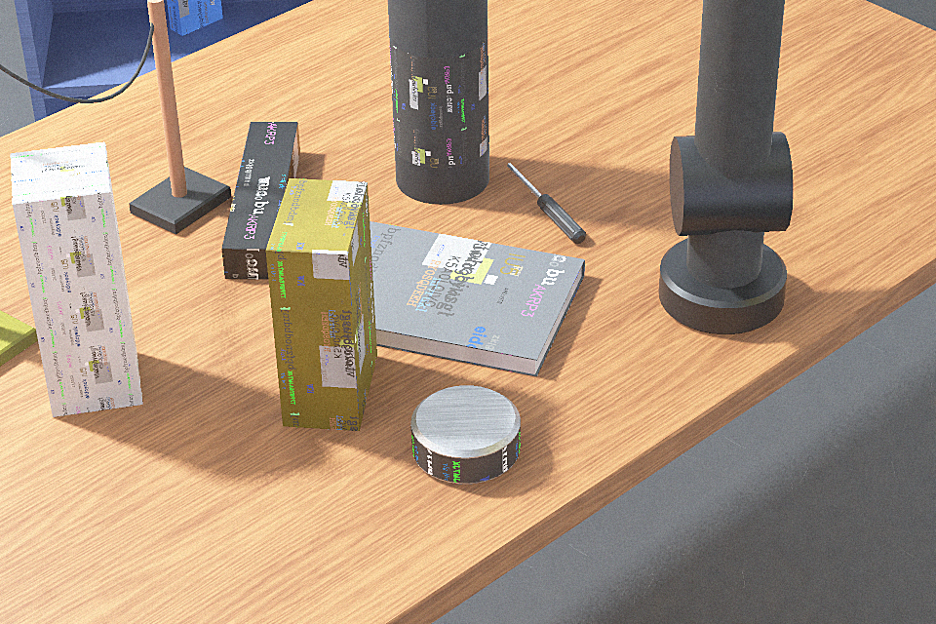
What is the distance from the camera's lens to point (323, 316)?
152.7cm

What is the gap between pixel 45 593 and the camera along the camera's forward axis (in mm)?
1459

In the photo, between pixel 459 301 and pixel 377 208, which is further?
pixel 377 208

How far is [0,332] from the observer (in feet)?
5.51

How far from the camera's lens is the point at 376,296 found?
170.5 cm

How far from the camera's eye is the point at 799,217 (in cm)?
181.8

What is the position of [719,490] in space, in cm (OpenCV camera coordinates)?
(32.8, 23.4, 261.9)

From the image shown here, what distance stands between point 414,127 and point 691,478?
3.228ft

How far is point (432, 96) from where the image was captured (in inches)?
69.85

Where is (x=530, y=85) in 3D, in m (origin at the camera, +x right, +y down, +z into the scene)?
(0.063, -0.227, 2.009)

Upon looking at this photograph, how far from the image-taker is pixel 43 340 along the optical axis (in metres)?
1.57

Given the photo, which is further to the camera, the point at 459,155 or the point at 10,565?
the point at 459,155

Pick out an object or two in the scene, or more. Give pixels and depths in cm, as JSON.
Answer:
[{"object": "box", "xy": [323, 303], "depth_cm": 151.9}]

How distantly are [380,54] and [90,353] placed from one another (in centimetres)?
60.2

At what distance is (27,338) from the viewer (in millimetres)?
1680

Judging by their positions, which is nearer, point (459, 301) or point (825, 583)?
point (459, 301)

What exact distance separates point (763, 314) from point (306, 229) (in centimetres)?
41.0

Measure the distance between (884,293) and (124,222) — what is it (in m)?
0.68
